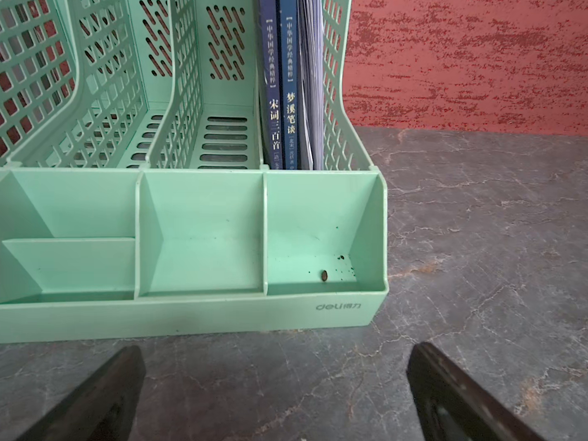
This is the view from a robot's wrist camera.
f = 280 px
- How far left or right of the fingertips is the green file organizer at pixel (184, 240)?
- left: 2.8 in
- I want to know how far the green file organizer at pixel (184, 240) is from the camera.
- 8.4 in
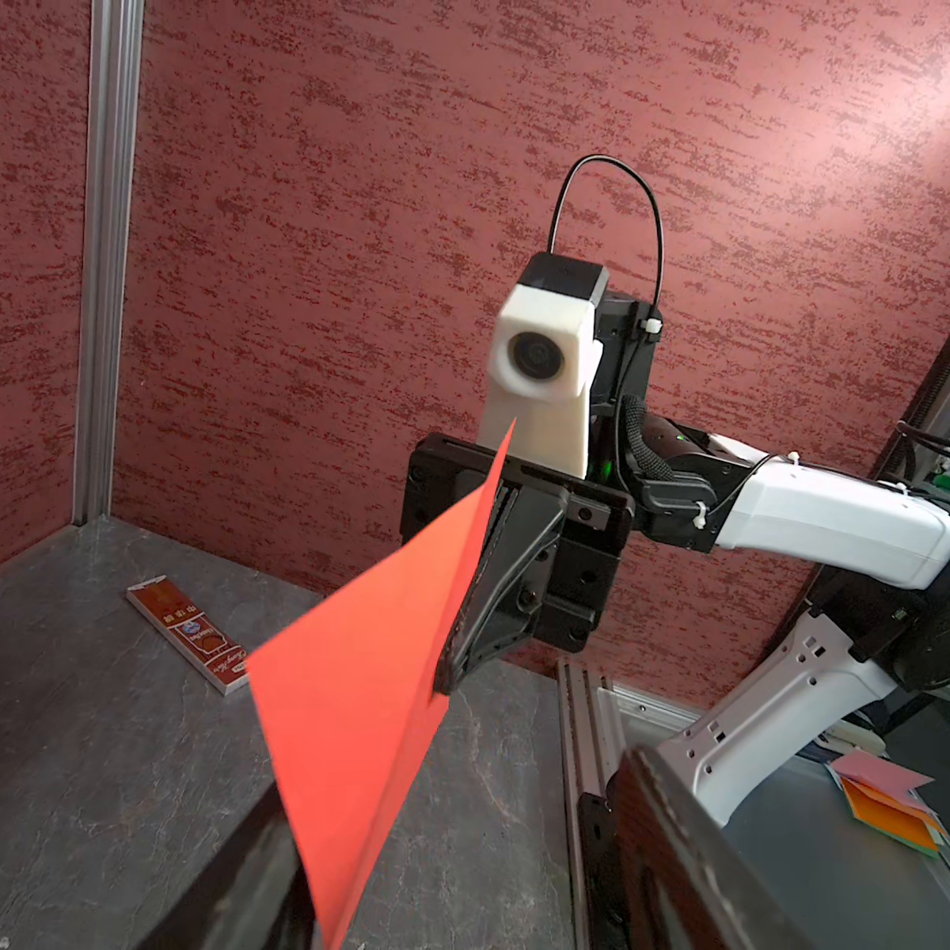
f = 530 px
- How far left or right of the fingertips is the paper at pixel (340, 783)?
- left: 0.8 in
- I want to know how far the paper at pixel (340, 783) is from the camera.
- 3.0 in
